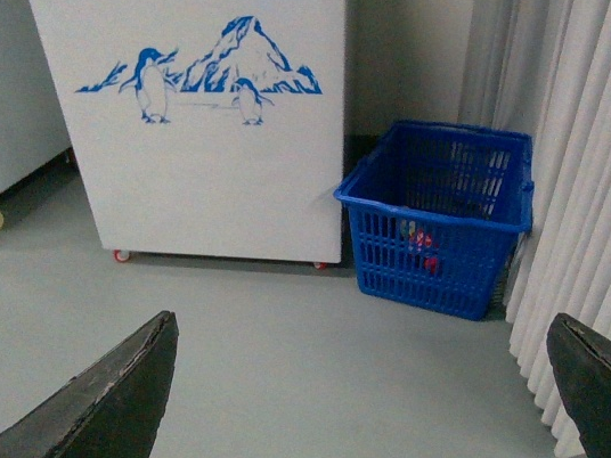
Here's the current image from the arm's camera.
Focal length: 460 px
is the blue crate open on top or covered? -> open on top
Point (603, 139) or point (531, 244): which one is nearer the camera? -> point (603, 139)
Camera distance of the point located at (418, 244)? Say it as you would aloud. -> eight hundred sixty-five millimetres
Need depth of point (593, 335) from the camera. Say it as you would aloud. -> eighty-eight millimetres
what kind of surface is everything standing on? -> a plain, smooth grey floor
Not the pixel distance, the real one: how far is point (148, 337) from the point located at (418, 244)? Say it as you would aloud. -> eight hundred fifteen millimetres
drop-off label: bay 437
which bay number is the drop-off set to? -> The drop-off is set to bay 437.
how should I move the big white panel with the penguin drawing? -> push it slowly on its wheels
